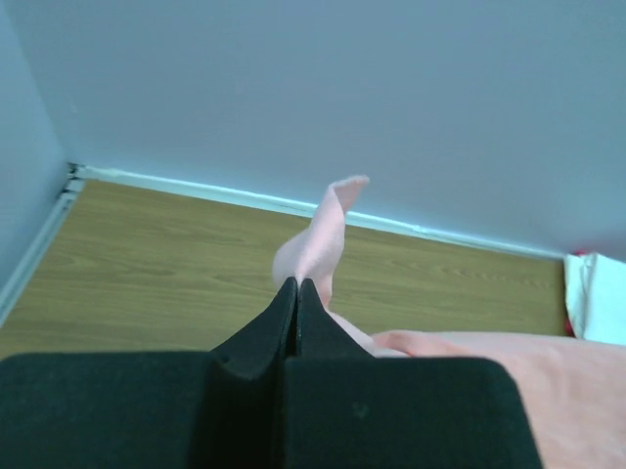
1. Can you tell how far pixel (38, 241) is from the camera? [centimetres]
53.4 centimetres
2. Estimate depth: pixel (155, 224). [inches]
23.2 inches
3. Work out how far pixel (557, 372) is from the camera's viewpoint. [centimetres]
34.3 centimetres
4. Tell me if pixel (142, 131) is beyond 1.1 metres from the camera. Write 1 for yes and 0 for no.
0
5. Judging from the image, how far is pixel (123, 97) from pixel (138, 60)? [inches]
2.7 inches
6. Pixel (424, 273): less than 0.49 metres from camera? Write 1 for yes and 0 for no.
0
